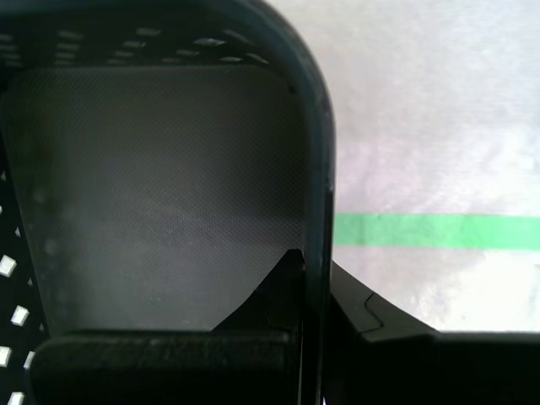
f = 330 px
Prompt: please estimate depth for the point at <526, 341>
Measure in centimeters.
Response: 3.4 centimeters

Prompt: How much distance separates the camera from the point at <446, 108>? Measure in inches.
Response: 7.1 inches

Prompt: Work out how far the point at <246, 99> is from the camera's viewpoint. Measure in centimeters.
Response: 14.1 centimeters

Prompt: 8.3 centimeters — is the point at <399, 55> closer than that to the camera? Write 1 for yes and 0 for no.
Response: 0

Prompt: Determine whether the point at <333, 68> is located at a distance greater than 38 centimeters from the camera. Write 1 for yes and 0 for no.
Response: 0

